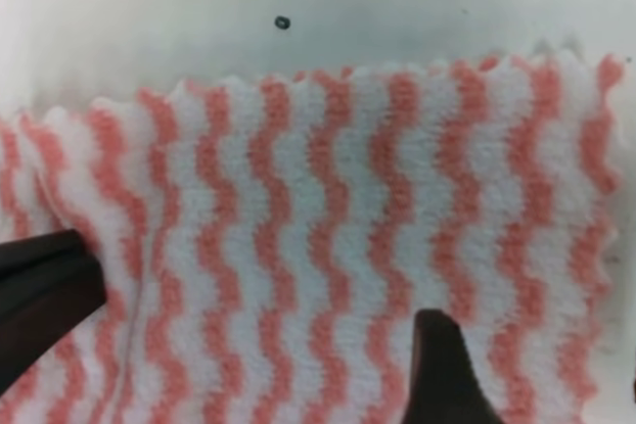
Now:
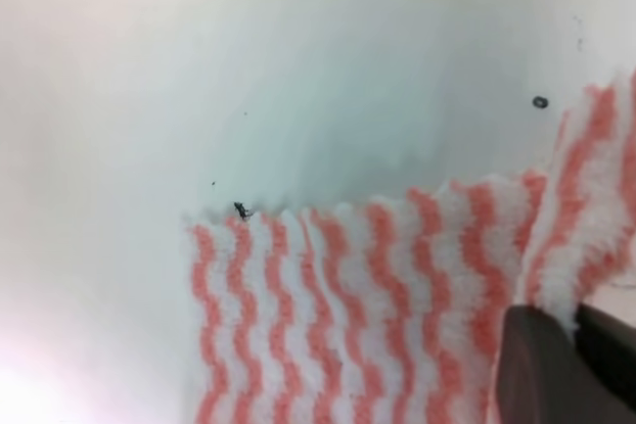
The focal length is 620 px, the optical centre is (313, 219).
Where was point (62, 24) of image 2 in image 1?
out of view
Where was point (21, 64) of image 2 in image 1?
out of view
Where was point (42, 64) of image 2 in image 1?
out of view
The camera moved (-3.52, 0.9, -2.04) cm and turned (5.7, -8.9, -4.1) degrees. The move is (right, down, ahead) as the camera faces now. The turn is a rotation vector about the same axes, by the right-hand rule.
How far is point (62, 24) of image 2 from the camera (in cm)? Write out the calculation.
In image 1: out of view, so can't triangulate
Depth by eye ≈ 22.2 cm
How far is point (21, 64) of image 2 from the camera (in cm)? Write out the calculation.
In image 1: out of view, so can't triangulate
Depth by eye ≈ 23.1 cm
